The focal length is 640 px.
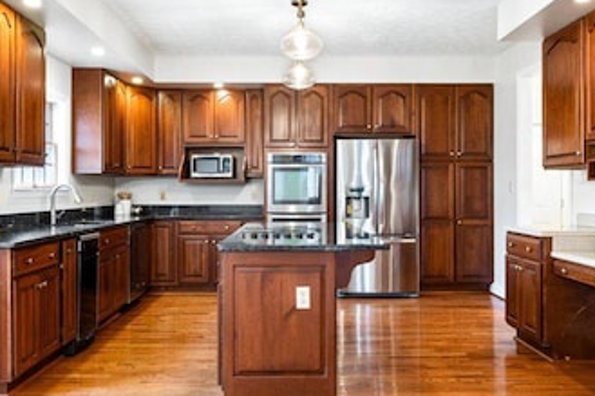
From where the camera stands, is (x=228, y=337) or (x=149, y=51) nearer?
(x=228, y=337)

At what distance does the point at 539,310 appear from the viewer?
431 centimetres

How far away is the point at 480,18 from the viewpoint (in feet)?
17.6

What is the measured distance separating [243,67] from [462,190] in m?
2.70

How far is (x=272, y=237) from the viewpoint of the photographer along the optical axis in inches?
144

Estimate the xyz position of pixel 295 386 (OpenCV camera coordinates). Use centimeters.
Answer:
(-1, 97, 333)

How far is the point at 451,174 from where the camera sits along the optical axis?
6.91 meters

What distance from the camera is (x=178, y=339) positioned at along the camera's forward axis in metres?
4.94

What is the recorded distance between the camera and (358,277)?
6637mm

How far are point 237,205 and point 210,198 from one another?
1.09 ft

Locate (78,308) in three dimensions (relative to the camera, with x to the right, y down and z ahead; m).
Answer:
(-1.53, 0.77, 4.51)

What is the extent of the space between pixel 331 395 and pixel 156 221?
4.11 metres

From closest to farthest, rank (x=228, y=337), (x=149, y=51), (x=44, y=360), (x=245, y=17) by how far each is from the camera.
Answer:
(x=228, y=337)
(x=44, y=360)
(x=245, y=17)
(x=149, y=51)

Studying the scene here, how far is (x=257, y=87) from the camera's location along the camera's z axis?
7069 mm

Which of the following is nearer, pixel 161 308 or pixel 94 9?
pixel 94 9

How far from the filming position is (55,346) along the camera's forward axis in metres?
4.10

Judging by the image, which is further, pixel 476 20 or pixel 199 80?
pixel 199 80

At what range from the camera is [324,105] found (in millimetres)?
6959

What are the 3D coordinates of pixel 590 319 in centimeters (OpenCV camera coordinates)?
(194, 80, 424)

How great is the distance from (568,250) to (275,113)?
11.9 feet

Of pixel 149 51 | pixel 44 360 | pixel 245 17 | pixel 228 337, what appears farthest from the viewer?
pixel 149 51

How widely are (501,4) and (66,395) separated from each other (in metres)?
4.04

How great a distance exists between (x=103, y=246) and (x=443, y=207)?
3.59 metres
